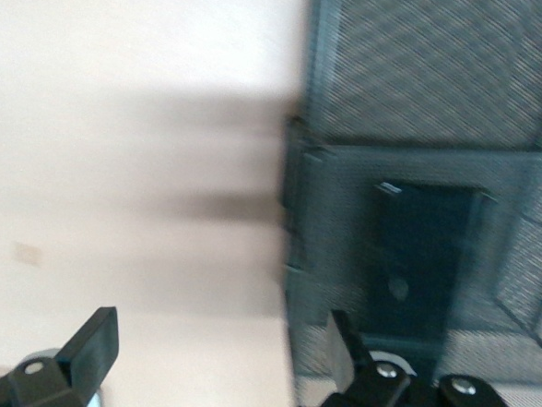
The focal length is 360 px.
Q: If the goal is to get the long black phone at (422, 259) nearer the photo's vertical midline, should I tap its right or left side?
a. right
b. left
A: a. right
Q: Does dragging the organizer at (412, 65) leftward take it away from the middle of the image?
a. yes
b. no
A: b. no
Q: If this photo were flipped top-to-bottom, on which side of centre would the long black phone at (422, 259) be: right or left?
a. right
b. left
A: a. right
